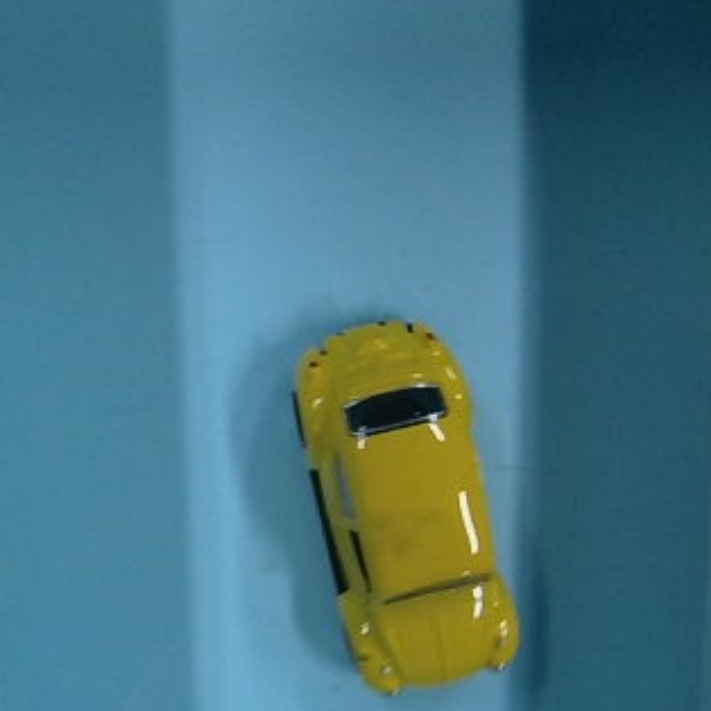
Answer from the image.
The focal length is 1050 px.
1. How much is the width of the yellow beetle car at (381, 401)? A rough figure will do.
I'd estimate 4 cm.
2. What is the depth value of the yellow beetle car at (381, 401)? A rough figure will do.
Looks like 27 cm.
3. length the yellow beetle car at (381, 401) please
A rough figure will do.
Approximately 10 cm.
